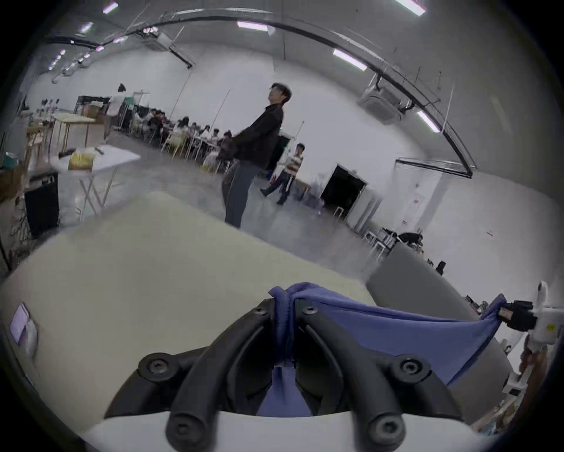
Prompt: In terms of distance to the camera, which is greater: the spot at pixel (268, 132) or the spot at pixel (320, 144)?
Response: spot at pixel (320, 144)

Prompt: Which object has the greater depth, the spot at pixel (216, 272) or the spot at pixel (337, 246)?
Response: spot at pixel (337, 246)

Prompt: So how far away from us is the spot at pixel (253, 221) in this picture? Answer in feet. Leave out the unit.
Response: 9.5

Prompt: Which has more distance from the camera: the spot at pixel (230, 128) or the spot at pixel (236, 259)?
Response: spot at pixel (230, 128)

